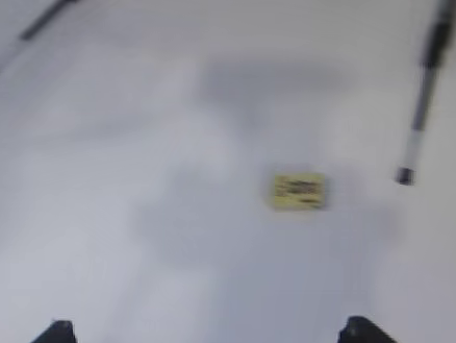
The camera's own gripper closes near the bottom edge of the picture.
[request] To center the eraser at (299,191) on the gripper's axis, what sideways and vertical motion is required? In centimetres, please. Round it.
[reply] 6 cm right, 4 cm down
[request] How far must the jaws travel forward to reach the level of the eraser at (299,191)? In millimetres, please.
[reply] 199 mm
